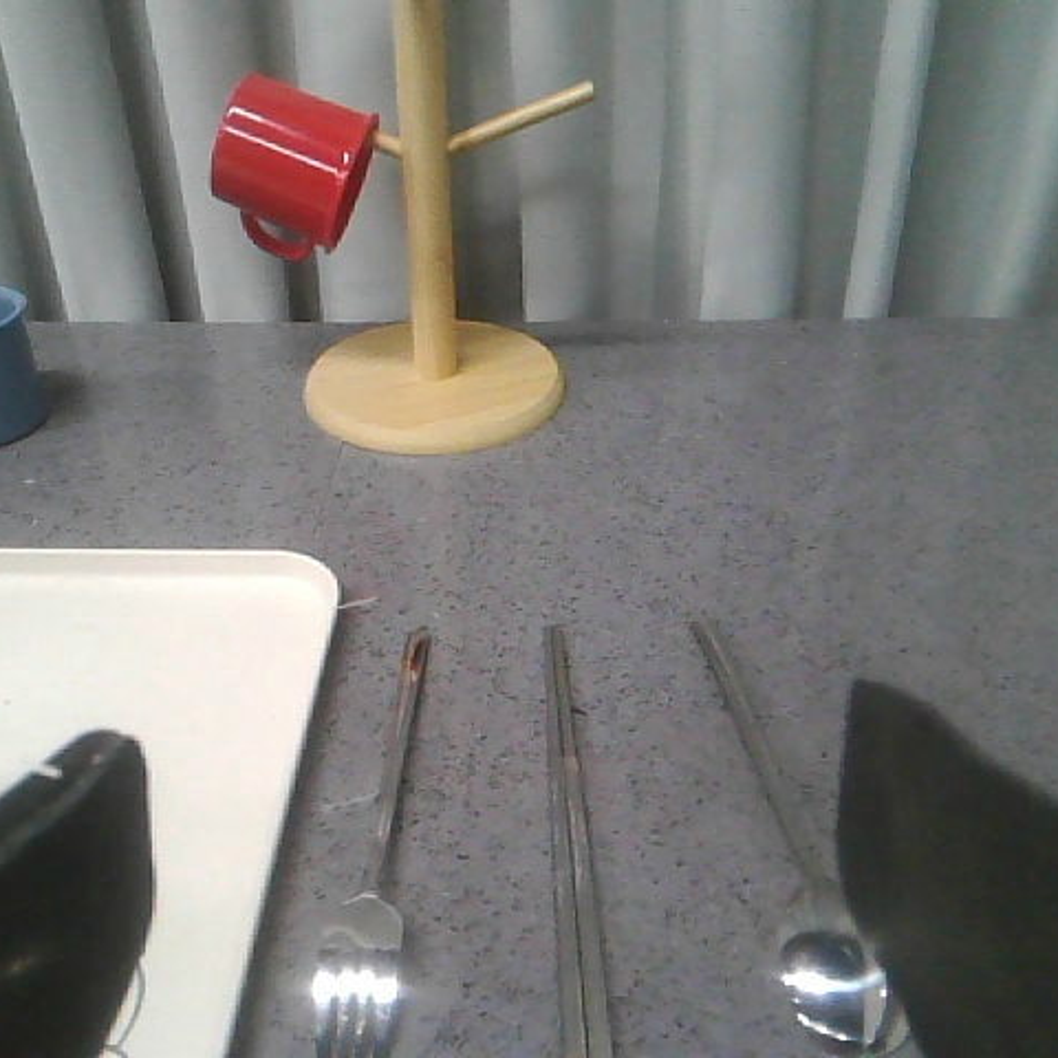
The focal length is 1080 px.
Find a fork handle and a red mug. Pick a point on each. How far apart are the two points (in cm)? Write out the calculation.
Fork handle: pixel (415, 649), depth ≈ 44.4 cm
Red mug: pixel (294, 153), depth ≈ 54.6 cm
Difference across the image ≈ 24.4 cm
Depth difference = 54.6 − 44.4 = 10.2 cm
Distance = √(difference across the image² + depth difference²) = √(24.4² + 10.2²) = 26.4 cm
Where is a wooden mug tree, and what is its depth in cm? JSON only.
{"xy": [435, 384], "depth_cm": 61.6}
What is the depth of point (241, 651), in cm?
44.4
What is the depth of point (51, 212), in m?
0.711
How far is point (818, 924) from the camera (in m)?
0.335
